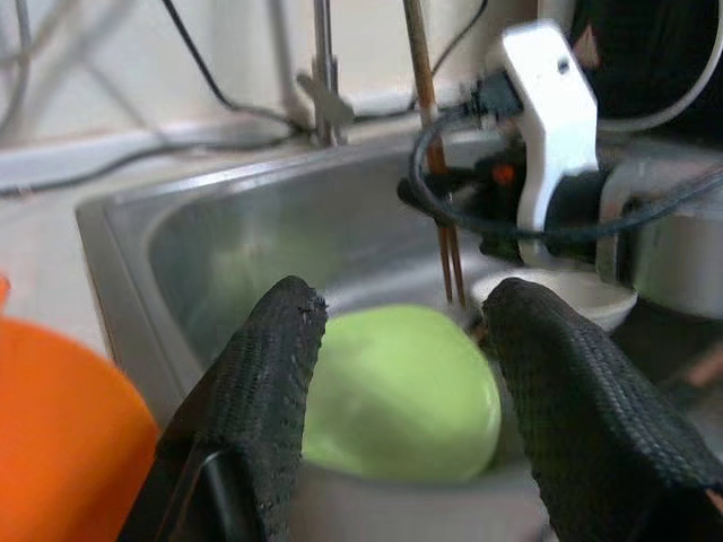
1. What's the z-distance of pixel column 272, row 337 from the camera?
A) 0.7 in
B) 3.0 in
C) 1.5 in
B) 3.0 in
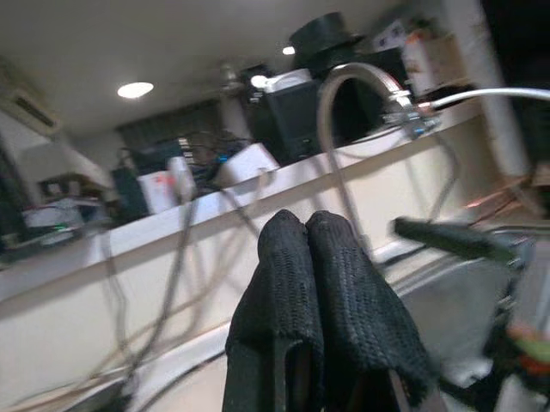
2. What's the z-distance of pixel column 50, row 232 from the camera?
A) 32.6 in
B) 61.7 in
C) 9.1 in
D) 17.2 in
D) 17.2 in
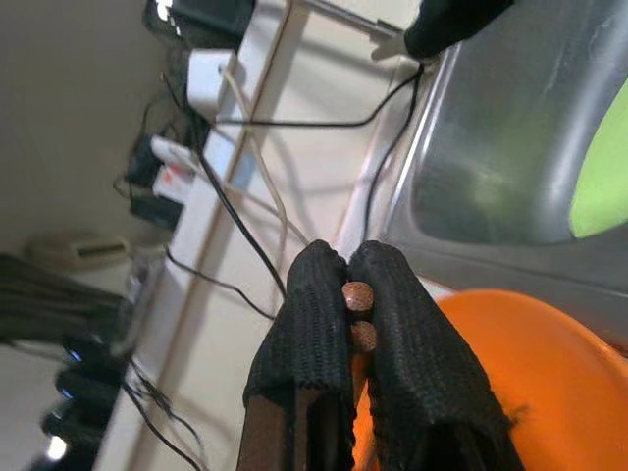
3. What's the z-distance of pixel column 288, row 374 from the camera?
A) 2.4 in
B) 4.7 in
A) 2.4 in
